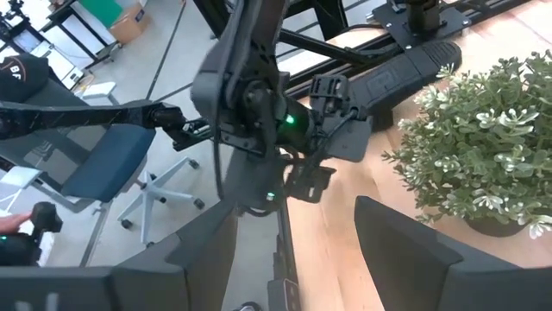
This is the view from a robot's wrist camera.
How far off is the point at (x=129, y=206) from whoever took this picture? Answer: 200.2 centimeters
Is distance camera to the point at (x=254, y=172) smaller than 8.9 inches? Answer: no
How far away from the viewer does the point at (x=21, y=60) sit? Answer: 149.4 centimeters
